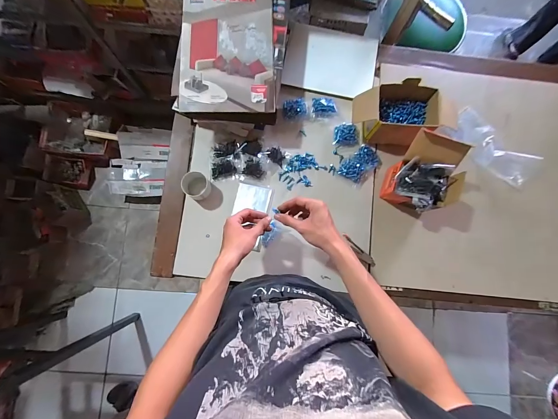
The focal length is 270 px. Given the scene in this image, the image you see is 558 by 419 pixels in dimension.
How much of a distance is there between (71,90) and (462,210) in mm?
1666

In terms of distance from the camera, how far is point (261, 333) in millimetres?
334

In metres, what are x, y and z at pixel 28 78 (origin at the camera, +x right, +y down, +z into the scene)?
(-1.142, -0.596, 1.228)

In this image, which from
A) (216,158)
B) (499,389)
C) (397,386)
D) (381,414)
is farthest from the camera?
(499,389)

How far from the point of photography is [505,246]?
0.705 meters

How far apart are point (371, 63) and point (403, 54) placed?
0.110 metres

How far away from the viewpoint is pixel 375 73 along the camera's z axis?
2.450 feet

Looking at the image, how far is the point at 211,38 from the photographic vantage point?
62.0 cm

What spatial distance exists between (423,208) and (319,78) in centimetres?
42.5

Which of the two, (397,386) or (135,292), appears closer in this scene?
(397,386)

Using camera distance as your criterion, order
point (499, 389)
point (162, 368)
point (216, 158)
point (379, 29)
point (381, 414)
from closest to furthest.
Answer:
point (381, 414)
point (162, 368)
point (216, 158)
point (379, 29)
point (499, 389)

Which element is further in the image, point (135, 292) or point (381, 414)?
point (135, 292)

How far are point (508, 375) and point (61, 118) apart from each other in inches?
102.03

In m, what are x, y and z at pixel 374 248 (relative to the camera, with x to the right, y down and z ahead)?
(0.239, 0.099, 0.680)

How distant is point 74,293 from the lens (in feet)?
4.398

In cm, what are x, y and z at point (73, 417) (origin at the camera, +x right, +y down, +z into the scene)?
(-95.9, 97.2, 126.1)

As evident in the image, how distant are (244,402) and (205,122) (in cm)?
62.2

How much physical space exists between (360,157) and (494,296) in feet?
1.653

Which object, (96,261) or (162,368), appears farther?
(96,261)

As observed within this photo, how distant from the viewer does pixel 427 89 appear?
662mm

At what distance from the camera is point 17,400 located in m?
1.323

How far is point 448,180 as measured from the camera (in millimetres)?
624

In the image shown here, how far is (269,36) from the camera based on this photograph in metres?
0.628
